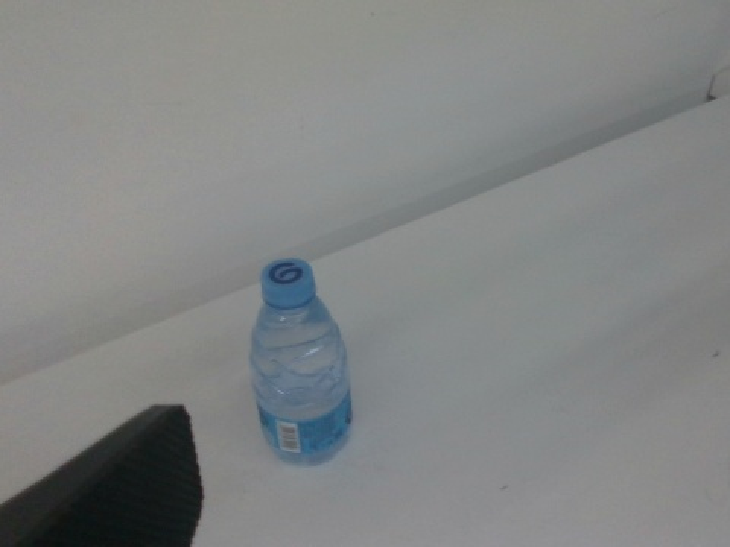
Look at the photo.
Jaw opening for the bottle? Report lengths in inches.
2.4 inches
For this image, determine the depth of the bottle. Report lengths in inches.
17.5 inches
